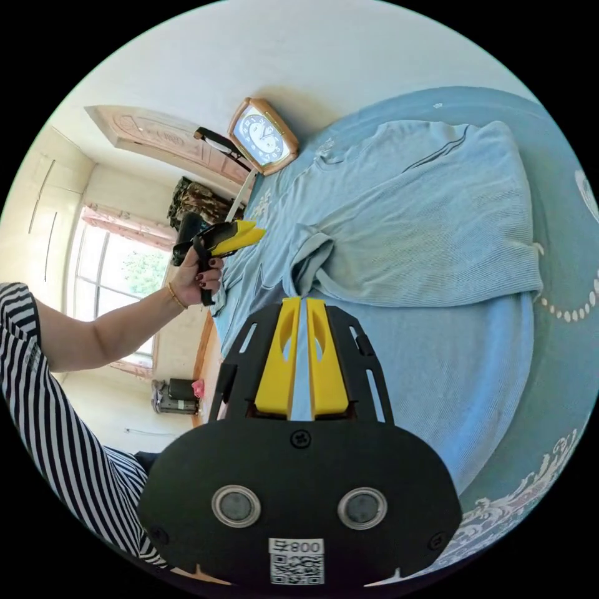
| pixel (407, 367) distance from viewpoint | 0.17 metres |
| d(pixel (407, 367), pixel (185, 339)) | 4.04 metres |
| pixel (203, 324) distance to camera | 3.34 metres |
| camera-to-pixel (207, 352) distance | 3.36 metres |
